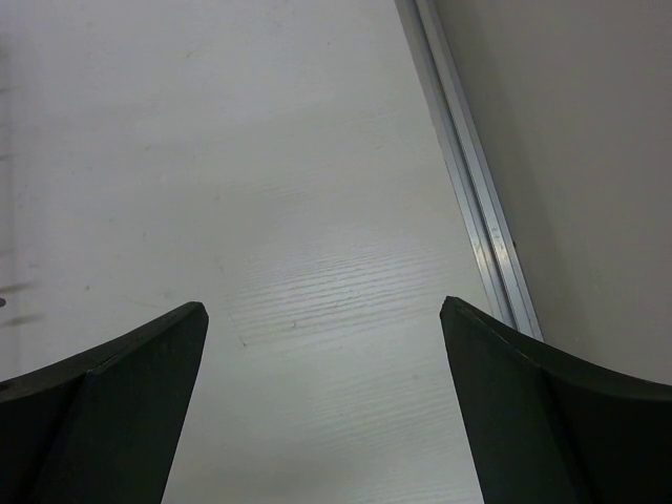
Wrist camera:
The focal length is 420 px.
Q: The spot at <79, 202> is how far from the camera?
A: 12.4 in.
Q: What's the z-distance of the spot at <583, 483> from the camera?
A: 2.6 in.
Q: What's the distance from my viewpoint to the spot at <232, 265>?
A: 11.9 in.
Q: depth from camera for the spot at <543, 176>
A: 12.0 in.
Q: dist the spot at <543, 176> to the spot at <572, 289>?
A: 3.3 in.
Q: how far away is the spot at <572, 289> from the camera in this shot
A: 11.8 in.
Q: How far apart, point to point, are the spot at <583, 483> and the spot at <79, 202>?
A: 13.9 in.
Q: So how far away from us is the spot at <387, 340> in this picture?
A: 11.4 in.
